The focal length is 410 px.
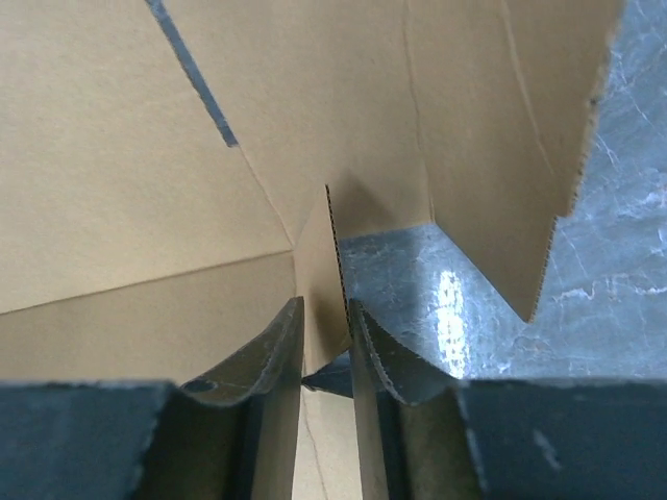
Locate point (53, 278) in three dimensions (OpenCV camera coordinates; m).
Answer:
(-0.131, 0.013, 0.190)

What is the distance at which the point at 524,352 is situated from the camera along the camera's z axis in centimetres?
17.4

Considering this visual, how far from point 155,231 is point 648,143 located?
8.14 inches

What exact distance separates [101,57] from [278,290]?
0.111 meters

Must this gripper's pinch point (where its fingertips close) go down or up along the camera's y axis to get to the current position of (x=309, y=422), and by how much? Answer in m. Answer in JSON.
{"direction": "down", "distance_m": 0.058}

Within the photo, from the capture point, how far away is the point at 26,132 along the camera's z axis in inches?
5.16

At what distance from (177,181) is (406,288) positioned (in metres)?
0.104

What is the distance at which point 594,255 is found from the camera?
0.552 ft

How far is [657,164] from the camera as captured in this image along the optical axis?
164 millimetres

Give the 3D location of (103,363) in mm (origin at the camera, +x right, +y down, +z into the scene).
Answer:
(-112, 55, 199)

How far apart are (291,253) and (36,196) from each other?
0.333ft

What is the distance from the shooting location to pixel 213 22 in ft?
0.362

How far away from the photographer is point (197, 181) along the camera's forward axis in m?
0.153

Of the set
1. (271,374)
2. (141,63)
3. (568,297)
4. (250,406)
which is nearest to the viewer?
(250,406)

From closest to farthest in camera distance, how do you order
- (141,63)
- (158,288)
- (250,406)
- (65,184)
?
(250,406) < (141,63) < (65,184) < (158,288)

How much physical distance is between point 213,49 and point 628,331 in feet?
0.619

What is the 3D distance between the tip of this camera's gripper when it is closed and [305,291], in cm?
2.9

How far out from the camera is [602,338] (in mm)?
168

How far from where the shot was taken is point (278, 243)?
0.184 m

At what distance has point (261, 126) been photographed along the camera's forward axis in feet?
0.451

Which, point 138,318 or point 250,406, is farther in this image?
point 138,318

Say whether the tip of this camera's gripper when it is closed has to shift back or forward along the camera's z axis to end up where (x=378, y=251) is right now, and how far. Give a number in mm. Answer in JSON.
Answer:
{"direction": "forward", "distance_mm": 33}

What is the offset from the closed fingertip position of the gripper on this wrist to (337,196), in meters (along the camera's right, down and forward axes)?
(0.004, -0.043, 0.017)

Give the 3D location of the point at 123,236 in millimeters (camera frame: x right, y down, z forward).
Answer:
(-88, -6, 172)

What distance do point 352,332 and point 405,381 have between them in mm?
53

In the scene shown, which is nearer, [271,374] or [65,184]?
[271,374]
